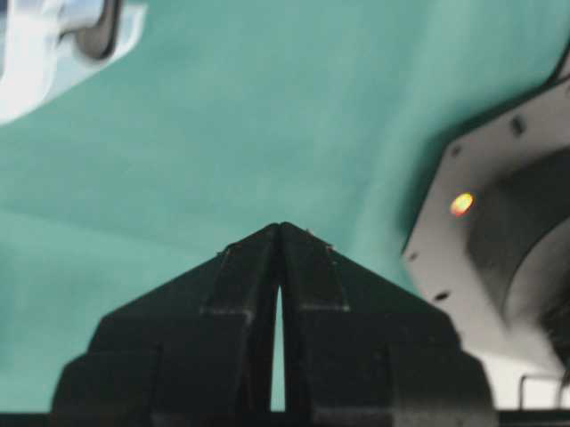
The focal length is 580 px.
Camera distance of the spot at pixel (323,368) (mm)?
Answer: 80 mm, roughly.
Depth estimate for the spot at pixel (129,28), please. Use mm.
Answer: Approximately 355 mm.
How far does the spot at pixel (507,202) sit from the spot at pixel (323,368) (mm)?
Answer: Close to 333 mm.
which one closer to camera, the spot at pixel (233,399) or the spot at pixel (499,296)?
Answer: The nearer one is the spot at pixel (233,399).
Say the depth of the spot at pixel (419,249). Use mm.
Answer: I'd estimate 409 mm.
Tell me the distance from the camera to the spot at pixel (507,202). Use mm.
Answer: 379 mm or so.
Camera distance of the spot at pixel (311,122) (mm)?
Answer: Close to 391 mm.
